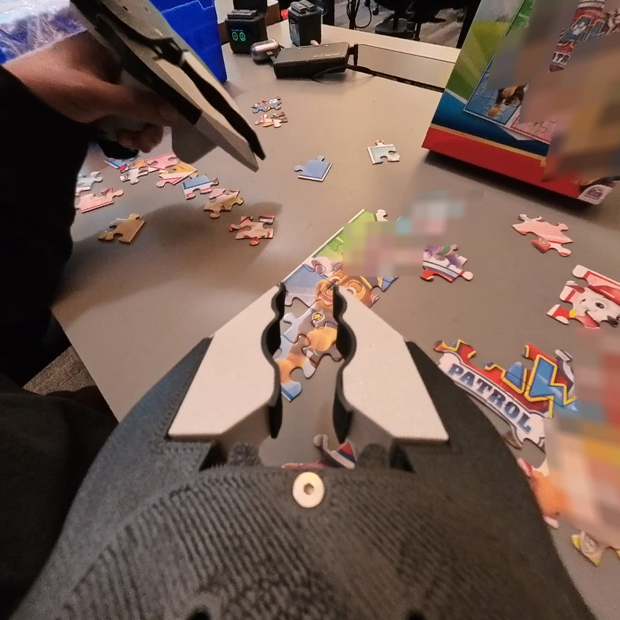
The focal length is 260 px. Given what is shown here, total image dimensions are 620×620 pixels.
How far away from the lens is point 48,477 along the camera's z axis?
157mm

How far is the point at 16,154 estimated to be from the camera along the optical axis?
200 millimetres

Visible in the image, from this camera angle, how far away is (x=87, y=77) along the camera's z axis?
19.8cm

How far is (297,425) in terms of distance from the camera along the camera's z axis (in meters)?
0.176

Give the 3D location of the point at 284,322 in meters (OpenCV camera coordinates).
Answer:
(-0.022, 0.010, 0.218)

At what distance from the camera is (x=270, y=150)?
35.5 centimetres

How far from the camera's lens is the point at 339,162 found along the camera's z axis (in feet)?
1.085

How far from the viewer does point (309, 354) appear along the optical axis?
0.201 metres

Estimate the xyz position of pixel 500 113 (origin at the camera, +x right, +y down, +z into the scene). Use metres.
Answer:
(0.186, -0.192, 0.254)

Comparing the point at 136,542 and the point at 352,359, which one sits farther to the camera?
the point at 352,359

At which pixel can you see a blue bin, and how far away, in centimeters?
(201, 40), 41.9 centimeters

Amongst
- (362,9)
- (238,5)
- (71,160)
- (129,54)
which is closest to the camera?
(129,54)

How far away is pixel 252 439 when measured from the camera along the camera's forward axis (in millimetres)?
70

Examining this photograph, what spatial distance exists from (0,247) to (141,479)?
271 millimetres

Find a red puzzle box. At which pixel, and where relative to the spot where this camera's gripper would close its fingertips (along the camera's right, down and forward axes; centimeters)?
[486, 140], offset (18.3, -16.1, 11.7)

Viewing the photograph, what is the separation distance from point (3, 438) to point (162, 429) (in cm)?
17.8

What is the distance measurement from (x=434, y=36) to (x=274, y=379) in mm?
3751

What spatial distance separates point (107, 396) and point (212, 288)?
0.115m
